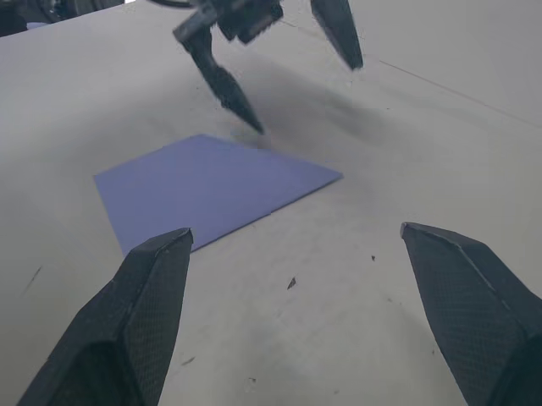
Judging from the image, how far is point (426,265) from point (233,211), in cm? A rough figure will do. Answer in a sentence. The estimated distance from point (233,211) to point (426,265) is 14 cm.
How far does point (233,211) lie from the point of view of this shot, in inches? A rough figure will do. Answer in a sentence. From the lens, point (233,211) is about 8 in away.
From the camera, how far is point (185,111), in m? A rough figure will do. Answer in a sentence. Along the camera's viewing axis, point (185,111) is 0.30 m out.
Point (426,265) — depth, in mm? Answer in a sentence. The camera sees point (426,265) at a depth of 89 mm.
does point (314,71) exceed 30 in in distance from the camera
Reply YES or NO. NO.
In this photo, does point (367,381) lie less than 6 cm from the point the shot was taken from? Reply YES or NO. NO.
